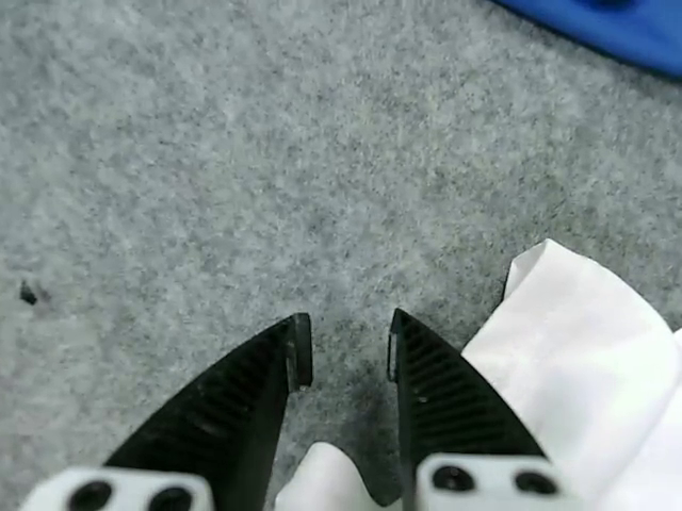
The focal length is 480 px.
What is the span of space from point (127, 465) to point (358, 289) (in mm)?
78

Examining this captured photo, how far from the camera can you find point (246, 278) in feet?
0.450

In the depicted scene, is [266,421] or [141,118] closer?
[266,421]

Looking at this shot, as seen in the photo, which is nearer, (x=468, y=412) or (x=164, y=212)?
(x=468, y=412)

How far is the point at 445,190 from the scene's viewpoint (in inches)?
5.68

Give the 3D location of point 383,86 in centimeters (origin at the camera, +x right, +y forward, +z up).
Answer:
(1.6, 14.3, 4.8)

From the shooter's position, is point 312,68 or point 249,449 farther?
point 312,68

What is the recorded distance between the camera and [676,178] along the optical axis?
6.04 inches

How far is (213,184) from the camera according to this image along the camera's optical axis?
136 millimetres

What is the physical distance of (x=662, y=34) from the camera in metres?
0.150

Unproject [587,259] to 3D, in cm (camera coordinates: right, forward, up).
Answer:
(7.3, 13.8, -0.3)

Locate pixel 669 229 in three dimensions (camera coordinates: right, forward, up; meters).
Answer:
(0.108, 0.153, 0.006)

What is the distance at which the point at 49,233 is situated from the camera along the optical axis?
0.430 feet

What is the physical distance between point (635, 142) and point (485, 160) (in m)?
0.050

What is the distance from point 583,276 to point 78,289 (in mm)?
139

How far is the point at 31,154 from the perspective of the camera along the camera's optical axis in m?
0.131

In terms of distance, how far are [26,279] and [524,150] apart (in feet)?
0.480

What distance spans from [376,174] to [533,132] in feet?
0.165

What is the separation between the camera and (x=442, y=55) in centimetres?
14.5

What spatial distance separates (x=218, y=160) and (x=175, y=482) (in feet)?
0.289

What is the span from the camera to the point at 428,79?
0.144 meters
